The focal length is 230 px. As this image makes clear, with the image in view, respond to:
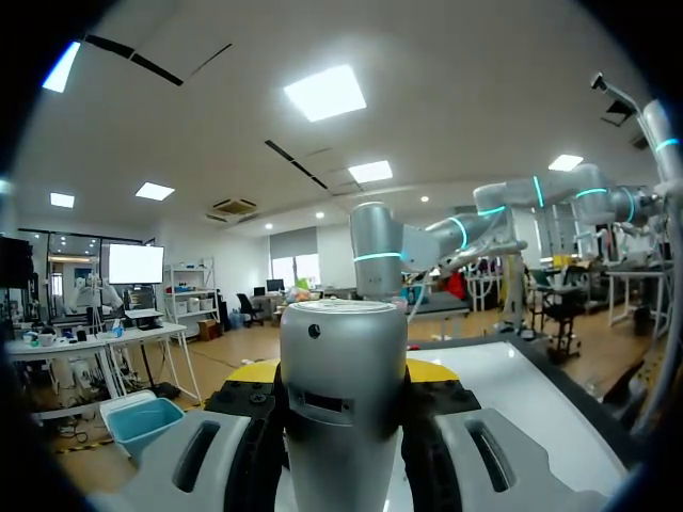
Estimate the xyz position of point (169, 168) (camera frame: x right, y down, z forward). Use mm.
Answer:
(-2303, -1249, 2050)

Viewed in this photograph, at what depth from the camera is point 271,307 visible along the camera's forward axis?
5.46 meters

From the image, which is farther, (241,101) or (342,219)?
(342,219)

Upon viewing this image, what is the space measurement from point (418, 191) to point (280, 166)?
259.8 centimetres

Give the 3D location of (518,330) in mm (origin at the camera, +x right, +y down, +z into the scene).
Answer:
(1751, 676, 1751)

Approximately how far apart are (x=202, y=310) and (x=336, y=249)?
11.184ft

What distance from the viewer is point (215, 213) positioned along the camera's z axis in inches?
159.92

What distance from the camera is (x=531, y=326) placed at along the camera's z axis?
1831 mm

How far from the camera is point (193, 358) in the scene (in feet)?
8.38

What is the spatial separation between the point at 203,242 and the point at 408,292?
15.298 feet

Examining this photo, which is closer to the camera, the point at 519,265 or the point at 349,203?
the point at 519,265

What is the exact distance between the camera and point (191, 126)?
1539mm

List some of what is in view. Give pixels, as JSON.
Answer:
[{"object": "inspection probe", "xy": [344, 319]}]

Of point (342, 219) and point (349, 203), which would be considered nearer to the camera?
point (349, 203)

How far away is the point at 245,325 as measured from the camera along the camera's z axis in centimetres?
497.6

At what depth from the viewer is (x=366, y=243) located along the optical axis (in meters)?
0.44

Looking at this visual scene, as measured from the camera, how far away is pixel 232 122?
170.1cm

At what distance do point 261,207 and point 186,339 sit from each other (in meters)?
3.11
